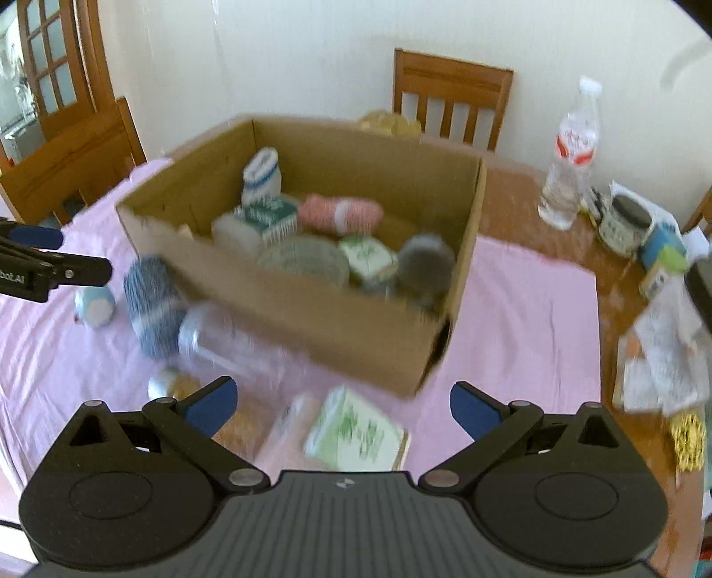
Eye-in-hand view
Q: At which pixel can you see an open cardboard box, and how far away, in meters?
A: (337, 337), 0.200 m
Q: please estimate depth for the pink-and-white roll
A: That's 0.303 m.
